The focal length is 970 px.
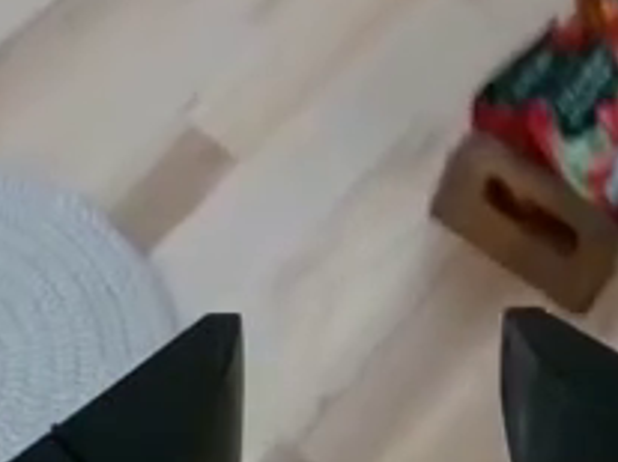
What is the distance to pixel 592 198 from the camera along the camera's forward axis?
37.5cm

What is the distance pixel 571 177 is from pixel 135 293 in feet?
0.584

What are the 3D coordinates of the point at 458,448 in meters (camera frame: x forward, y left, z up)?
(0.380, -0.057, -0.084)

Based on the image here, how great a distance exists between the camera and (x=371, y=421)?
0.383 metres

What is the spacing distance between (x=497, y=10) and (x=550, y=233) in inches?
5.83

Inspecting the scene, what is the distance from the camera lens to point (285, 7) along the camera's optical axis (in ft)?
1.566

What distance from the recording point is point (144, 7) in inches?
18.55

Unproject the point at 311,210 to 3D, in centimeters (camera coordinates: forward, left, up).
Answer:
(42.5, -0.1, 0.9)

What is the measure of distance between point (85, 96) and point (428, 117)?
0.160 metres

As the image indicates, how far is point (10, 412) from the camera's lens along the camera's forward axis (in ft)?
1.204

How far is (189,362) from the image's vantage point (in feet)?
0.298

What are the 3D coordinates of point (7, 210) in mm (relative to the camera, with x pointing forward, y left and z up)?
(405, 127, 9)

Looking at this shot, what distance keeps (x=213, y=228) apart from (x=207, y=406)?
336 millimetres

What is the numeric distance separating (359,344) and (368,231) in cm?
5.2

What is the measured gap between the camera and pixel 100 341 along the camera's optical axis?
1.255 ft

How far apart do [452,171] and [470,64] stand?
97 mm

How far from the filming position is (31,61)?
0.451 metres

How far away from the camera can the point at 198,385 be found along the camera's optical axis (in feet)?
0.281
